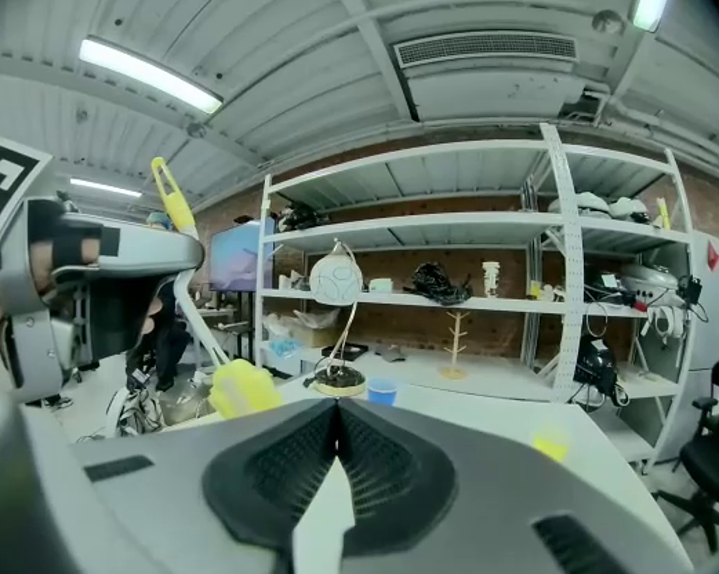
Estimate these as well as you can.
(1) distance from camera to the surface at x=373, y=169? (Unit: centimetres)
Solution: roughly 135.2 centimetres
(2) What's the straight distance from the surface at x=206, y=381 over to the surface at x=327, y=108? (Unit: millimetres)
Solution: roughly 2958 millimetres
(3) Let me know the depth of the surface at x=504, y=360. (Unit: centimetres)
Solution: roughly 133.6 centimetres
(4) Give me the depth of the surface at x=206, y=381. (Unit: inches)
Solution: roughly 58.2 inches
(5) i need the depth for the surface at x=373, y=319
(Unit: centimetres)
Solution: roughly 189.5 centimetres
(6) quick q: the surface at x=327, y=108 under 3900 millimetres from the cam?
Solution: yep
